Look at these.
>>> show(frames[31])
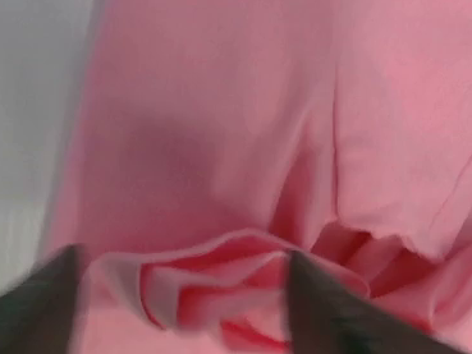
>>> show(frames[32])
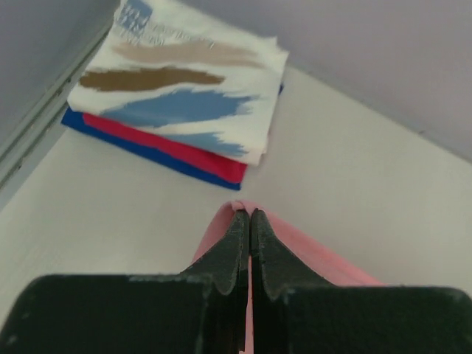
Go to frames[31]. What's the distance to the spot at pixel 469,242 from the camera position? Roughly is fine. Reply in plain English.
Somewhere near 22 cm.
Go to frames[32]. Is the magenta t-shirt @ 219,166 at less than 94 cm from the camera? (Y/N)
Y
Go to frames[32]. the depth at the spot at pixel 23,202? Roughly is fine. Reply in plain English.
40 cm.
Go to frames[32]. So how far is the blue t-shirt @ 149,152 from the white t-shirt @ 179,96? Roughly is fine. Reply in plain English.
About 9 cm apart.
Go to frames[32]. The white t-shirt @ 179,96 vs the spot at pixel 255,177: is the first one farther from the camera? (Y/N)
N
